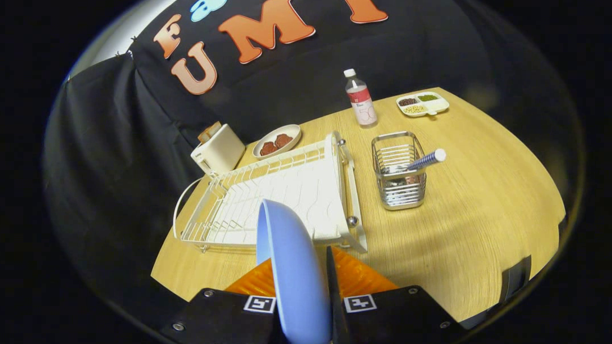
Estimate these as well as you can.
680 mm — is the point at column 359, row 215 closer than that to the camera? Yep.
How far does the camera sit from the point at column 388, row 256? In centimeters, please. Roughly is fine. 21 cm.
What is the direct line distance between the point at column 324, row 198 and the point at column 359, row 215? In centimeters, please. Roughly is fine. 8 cm.
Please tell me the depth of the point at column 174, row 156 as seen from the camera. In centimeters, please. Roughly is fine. 86 cm.
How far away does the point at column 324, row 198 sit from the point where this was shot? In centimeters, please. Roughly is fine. 33 cm.
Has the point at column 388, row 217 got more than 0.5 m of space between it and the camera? Nope.
